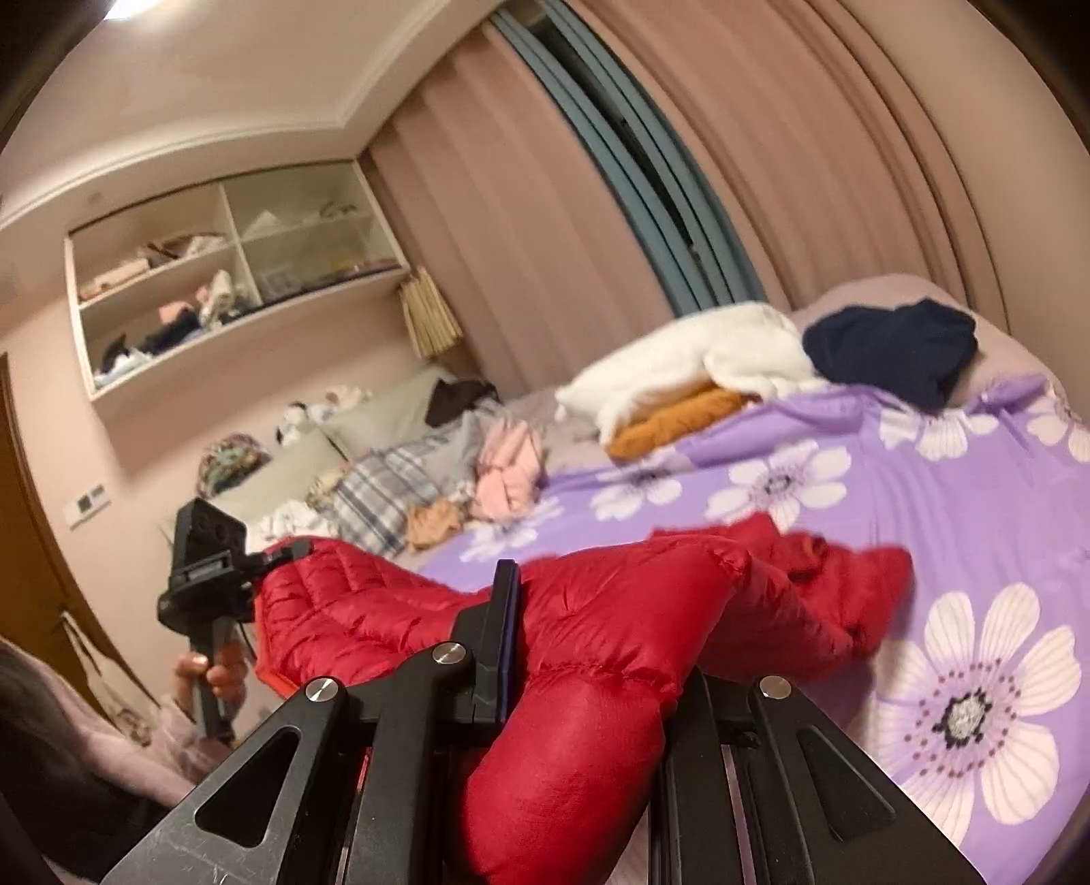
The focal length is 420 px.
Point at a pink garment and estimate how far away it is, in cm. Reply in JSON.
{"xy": [509, 462], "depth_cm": 105.9}
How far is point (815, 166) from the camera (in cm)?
87.5
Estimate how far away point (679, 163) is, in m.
1.111
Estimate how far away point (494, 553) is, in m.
0.876
